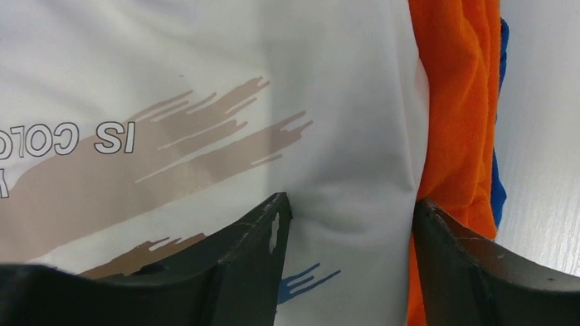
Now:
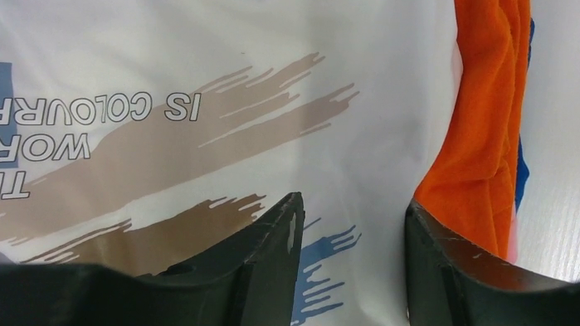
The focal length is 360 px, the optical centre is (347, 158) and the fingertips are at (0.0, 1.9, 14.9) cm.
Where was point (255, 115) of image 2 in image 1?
[198, 145]
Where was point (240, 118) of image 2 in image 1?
[181, 149]
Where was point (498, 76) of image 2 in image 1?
[469, 96]
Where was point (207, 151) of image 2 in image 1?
[145, 187]
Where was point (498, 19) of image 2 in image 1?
[464, 34]
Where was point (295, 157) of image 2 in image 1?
[247, 191]
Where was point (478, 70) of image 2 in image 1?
[446, 90]
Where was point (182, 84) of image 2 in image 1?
[112, 112]
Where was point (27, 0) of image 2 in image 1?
out of view
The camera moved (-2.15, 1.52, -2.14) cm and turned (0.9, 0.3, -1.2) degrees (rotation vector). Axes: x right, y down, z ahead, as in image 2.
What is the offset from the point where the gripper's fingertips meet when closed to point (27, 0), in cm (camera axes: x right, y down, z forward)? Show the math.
Match in image 1: out of view, so can't triangulate
Estimated depth: about 15.5 cm
Right of the camera: about -14.0 cm
Down from the camera: about -6.9 cm
From the fingertips = (right, down, depth) - fingertips = (-14.0, -6.9, 15.5) - (0.0, 1.9, 14.9) = (-14.0, -8.8, 0.6) cm
If I closed now, would that point be between the fingertips? no
